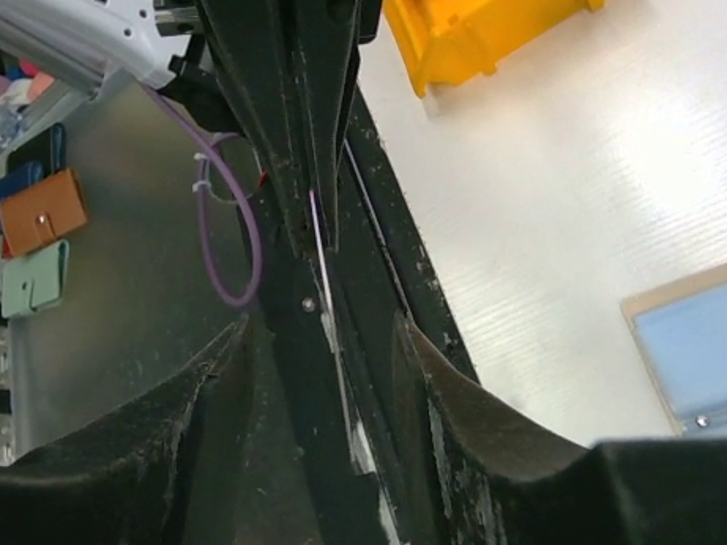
The card holder near (40,215) has a depth from the camera of 0.747 m.
Edge to edge, the card holder near (40,215) spans 0.106 m.
